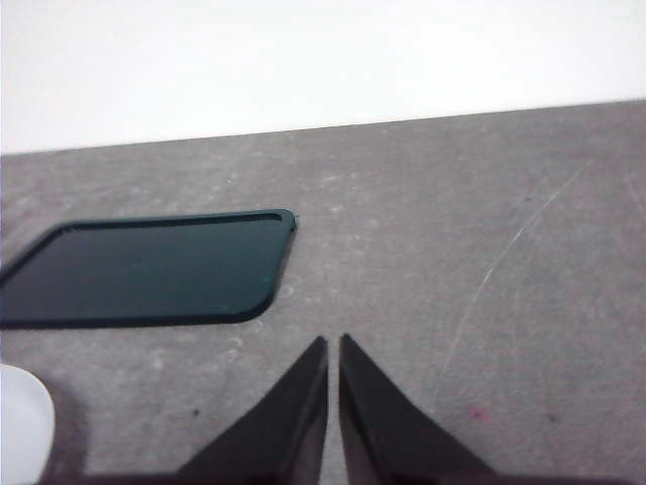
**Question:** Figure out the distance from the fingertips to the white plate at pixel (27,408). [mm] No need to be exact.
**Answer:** 248

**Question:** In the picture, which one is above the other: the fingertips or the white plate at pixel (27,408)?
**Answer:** the fingertips

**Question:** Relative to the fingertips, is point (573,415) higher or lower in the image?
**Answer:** lower

